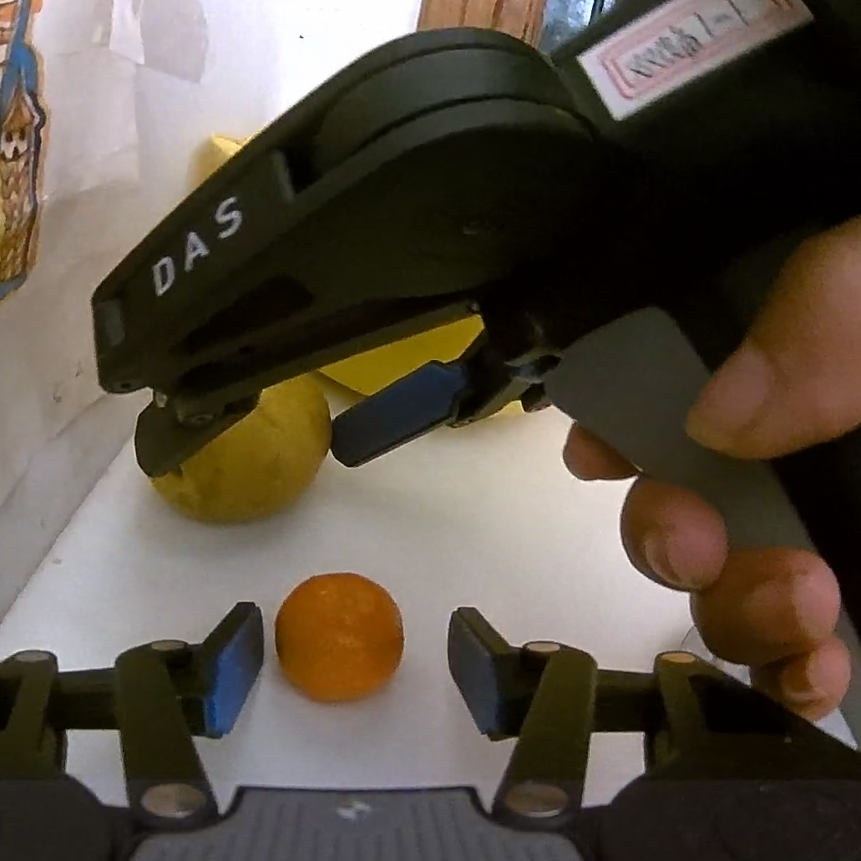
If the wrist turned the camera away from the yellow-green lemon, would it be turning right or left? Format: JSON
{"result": "right"}
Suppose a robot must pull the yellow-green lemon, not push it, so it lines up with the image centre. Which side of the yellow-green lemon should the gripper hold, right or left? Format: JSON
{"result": "right"}
